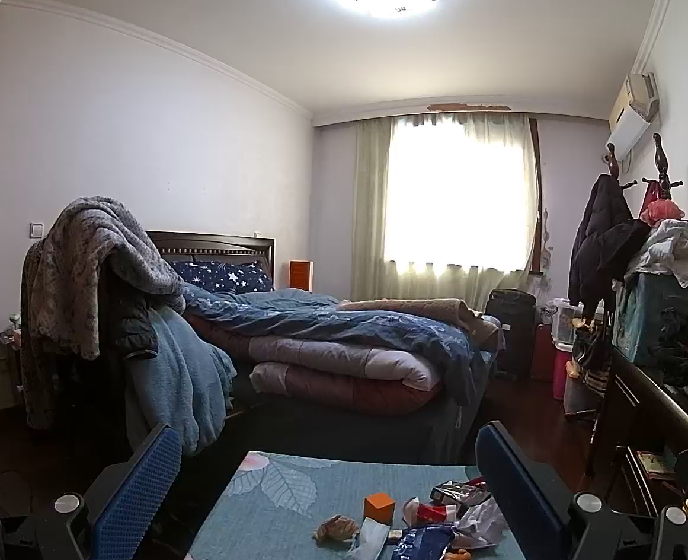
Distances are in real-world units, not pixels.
The distance from pixel x=538, y=397 to pixel x=575, y=139 is 8.0 feet.
Pixel x=538, y=397 sits 7.8 feet from the camera.
Pixel x=338, y=422 appears at a camera distance of 3.1 feet.
